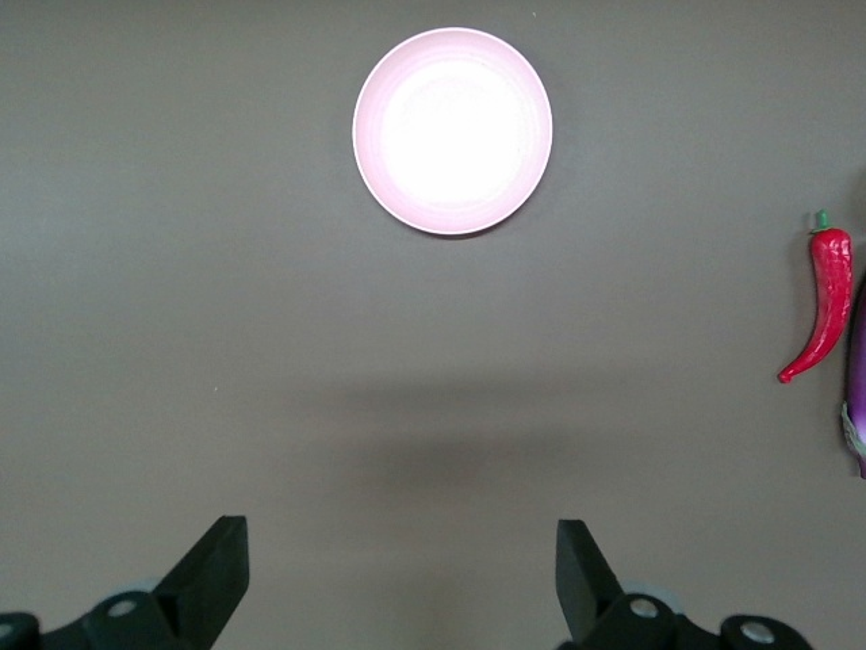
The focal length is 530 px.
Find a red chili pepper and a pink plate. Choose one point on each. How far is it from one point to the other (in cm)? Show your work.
Red chili pepper: at (831, 243), depth: about 50.9 cm
Pink plate: at (452, 129), depth: about 53.0 cm
Gap across the image: about 38.9 cm
Depth gap = 53.0 - 50.9 = 2.1 cm
Total distance = sqrt(gap across the image^2 + depth gap^2) = sqrt(38.9^2 + 2.1^2) = 39.0 cm
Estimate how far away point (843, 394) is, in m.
0.546
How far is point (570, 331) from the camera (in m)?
0.553
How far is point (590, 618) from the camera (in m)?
0.115
